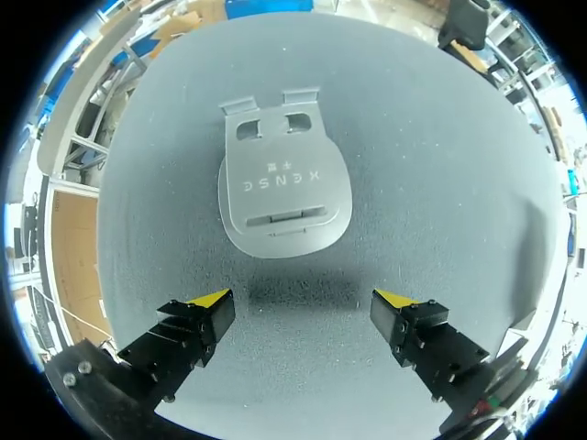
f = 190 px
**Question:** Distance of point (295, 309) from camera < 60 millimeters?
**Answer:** No

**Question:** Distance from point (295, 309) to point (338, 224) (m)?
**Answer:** 0.062 meters

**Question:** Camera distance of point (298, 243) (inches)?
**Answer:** 4.7 inches

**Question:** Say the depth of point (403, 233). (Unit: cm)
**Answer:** 12.2 centimeters

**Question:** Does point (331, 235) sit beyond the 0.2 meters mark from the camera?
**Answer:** No

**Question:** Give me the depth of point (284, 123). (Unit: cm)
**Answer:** 10.2 centimeters

